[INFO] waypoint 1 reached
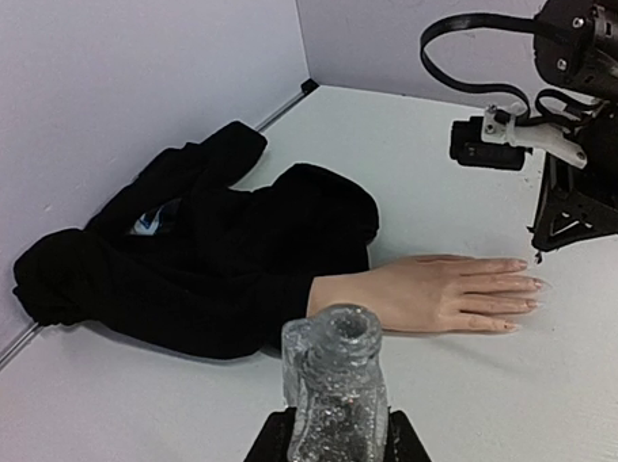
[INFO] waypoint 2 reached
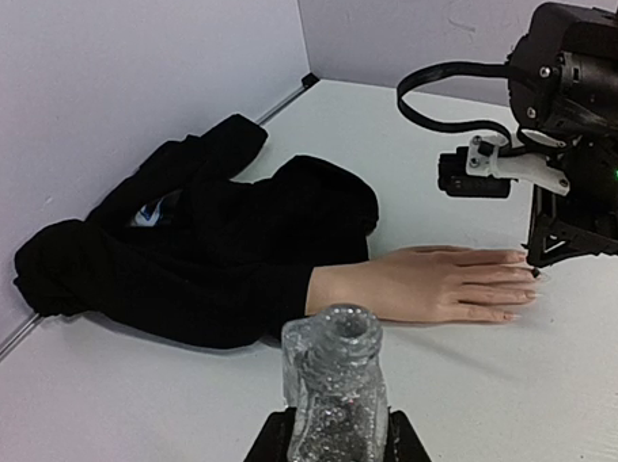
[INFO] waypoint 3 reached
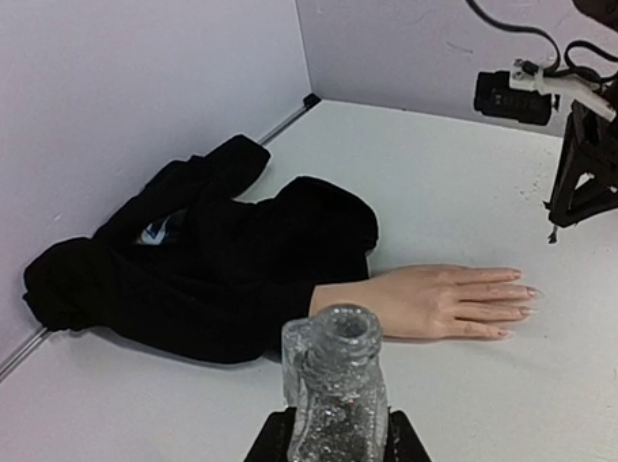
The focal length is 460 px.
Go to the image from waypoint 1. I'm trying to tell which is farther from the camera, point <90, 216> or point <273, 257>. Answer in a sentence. Seen from the camera, of point <90, 216> and point <273, 257> the further one is point <90, 216>.
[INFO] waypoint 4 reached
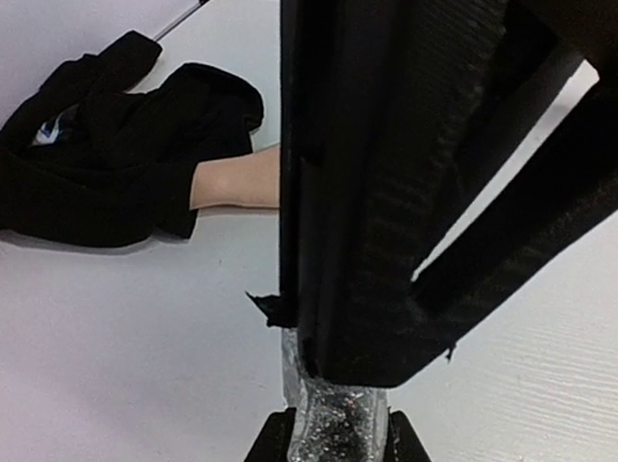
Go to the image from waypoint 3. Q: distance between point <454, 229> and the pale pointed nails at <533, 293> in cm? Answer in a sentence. The 3D distance between point <454, 229> and the pale pointed nails at <533, 293> comes to 12.9 cm.
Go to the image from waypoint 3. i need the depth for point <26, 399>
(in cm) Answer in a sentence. The distance from the camera to point <26, 399> is 42.3 cm.
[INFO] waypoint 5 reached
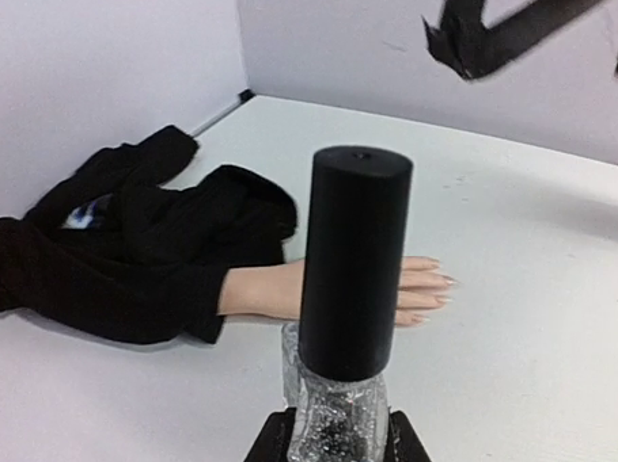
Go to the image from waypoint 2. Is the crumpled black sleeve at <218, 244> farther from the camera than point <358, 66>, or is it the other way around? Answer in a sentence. Ranking the crumpled black sleeve at <218, 244> and point <358, 66> by depth, the farther comes out as point <358, 66>.
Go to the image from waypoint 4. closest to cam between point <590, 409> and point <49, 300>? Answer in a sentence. Of point <590, 409> and point <49, 300>, the lower depth value goes to point <590, 409>.
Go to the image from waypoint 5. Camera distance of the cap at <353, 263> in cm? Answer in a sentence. The estimated depth of the cap at <353, 263> from the camera is 6.6 cm.
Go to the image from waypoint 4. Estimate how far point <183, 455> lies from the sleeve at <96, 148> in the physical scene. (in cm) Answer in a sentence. Going straight from the sleeve at <96, 148> to point <183, 455> covers 31.6 cm.
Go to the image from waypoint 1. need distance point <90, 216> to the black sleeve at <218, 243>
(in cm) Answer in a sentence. Measured in 3D, the distance from point <90, 216> to the black sleeve at <218, 243> is 21.7 cm.
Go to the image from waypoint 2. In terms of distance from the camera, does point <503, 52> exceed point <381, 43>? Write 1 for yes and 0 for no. 0
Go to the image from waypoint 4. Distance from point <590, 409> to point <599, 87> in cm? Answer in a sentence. The distance of point <599, 87> from point <590, 409> is about 31.6 cm.
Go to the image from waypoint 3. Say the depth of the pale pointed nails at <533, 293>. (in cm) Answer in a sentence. The camera sees the pale pointed nails at <533, 293> at a depth of 40.2 cm.
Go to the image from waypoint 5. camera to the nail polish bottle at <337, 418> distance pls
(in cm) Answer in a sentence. The image puts the nail polish bottle at <337, 418> at a depth of 7.4 cm.
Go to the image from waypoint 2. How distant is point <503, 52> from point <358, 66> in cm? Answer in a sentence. Going straight from point <358, 66> to point <503, 52> covers 26.6 cm.
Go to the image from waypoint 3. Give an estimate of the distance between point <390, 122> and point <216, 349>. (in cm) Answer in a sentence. The distance separating point <390, 122> and point <216, 349> is roughly 47.0 cm.
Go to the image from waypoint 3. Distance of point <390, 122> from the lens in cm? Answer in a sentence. Seen from the camera, point <390, 122> lies at a depth of 72.0 cm.
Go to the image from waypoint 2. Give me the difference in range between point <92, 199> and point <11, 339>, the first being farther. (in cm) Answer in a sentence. Relative to the camera, point <92, 199> is deeper than point <11, 339> by 7.7 cm.
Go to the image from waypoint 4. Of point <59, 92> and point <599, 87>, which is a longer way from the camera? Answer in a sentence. Given point <59, 92> and point <599, 87>, the farther one from the lens is point <59, 92>.
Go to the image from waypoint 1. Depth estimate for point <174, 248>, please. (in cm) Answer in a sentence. The camera is separated from point <174, 248> by 48.8 cm.
